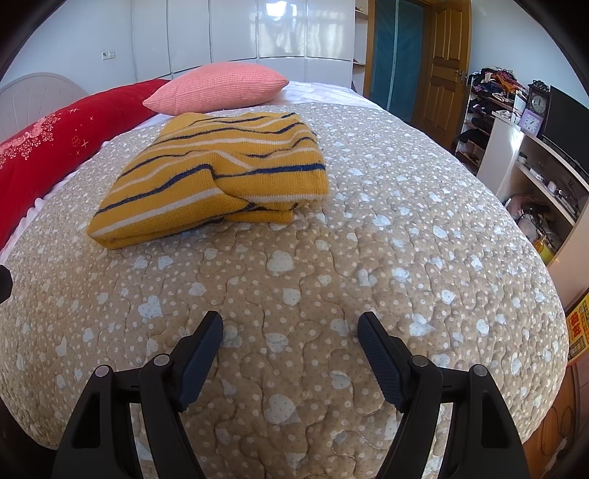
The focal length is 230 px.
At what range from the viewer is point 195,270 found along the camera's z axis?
14.0cm

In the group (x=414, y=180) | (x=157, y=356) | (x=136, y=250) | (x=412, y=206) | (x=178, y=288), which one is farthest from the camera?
(x=414, y=180)

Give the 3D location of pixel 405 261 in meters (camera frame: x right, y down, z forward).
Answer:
(0.080, 0.005, 0.143)

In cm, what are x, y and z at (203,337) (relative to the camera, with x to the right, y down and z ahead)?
(-3.6, 3.5, 8.6)

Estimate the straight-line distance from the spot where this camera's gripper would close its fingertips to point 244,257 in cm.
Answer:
5.1

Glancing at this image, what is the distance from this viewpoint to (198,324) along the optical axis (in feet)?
0.377

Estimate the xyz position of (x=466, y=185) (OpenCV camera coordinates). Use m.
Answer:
(0.241, -0.094, 0.230)

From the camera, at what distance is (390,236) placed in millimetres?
161

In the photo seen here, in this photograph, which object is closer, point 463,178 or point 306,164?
point 306,164

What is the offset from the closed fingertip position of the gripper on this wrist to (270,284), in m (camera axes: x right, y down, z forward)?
(-0.013, -0.018, 0.007)

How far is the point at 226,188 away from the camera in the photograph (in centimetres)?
13.6

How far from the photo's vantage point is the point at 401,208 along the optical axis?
0.608 ft

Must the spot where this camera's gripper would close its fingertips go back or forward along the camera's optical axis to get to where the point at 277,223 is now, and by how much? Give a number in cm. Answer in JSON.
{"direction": "forward", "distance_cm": 4.4}

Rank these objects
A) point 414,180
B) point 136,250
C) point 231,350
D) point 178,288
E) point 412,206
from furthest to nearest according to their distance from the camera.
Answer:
point 414,180 → point 412,206 → point 136,250 → point 178,288 → point 231,350

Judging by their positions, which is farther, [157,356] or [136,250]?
[136,250]

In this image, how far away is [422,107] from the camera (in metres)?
2.048

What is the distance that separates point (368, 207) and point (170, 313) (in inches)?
6.83

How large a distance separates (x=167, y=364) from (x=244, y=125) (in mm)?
217

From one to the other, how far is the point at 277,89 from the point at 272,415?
60.7cm

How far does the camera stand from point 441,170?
250 mm

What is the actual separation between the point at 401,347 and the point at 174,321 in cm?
11.8

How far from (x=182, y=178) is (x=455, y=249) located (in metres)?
0.215

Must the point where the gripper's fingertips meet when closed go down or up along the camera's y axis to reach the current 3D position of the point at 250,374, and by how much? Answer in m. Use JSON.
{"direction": "down", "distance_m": 0.023}

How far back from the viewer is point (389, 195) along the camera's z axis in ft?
0.663

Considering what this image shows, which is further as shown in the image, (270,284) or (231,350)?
(270,284)

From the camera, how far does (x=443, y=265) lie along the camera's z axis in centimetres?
14.0

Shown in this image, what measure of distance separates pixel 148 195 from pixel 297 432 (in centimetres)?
17.2
